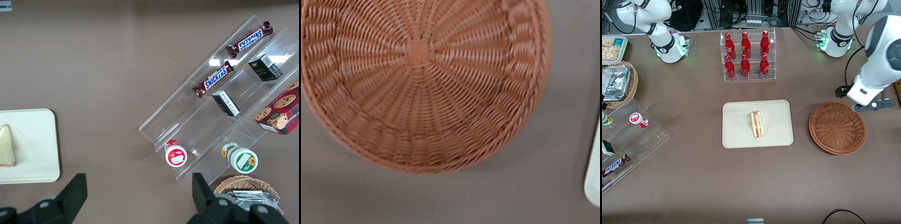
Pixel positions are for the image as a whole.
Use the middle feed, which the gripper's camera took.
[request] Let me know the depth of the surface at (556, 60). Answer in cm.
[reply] It's roughly 45.7 centimetres from the lens.
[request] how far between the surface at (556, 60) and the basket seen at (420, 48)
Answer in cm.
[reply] Roughly 16.7 centimetres.
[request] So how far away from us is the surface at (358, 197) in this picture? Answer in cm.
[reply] I'd estimate 52.8 centimetres.
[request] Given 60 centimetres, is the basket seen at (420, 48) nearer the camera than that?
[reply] yes
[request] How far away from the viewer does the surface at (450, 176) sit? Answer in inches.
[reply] I'd say 20.1 inches.
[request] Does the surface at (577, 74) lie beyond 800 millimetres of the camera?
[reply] no
